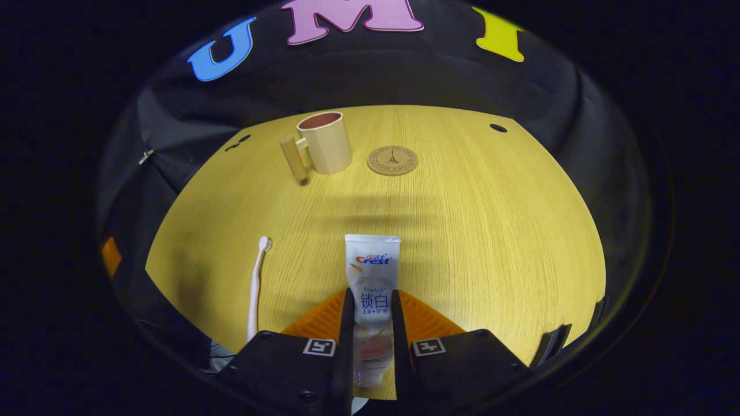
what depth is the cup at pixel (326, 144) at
Estimated at 26.2cm.

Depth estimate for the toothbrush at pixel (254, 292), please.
The camera is 18.1cm from the toothbrush at pixel (254, 292).

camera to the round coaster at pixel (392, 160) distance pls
Somewhere near 30.8cm.

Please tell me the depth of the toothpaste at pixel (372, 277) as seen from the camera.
Roughly 13.4cm from the viewpoint.

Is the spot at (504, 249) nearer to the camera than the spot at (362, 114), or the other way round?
Looks like the spot at (504, 249).

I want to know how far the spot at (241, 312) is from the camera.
Around 16.8cm.

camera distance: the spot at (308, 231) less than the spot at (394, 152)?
Yes.

